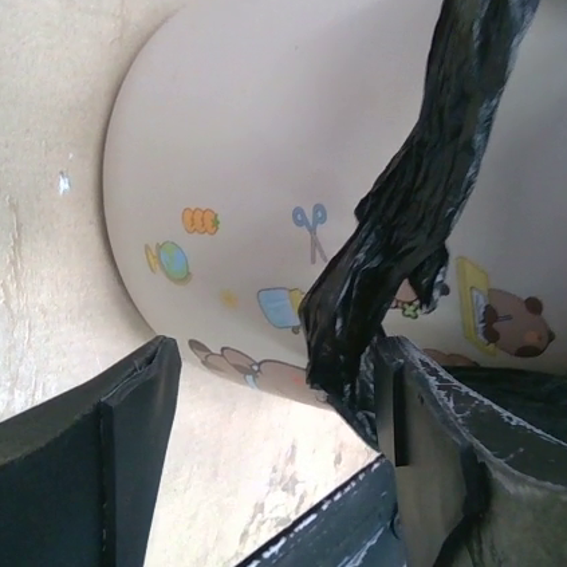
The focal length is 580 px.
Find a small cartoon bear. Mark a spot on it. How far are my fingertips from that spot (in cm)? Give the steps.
Where the fingertips would meet: at (283, 348), depth ≈ 14.8 cm
Small cartoon bear: at (516, 331), depth ≈ 15.1 cm
Forward = object depth - fingertip depth = 15.1 - 14.8 = 0.3 cm
Right of the fingertips ≈ 6.1 cm
Down from the fingertips ≈ -0.4 cm
Distance = sqrt(forward^2 + right^2 + down^2) = sqrt(0.3^2 + 6.1^2 + (-0.4)^2) = 6.1 cm
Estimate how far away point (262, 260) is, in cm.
20.1
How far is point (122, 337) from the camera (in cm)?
27.0
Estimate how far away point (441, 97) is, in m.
0.13
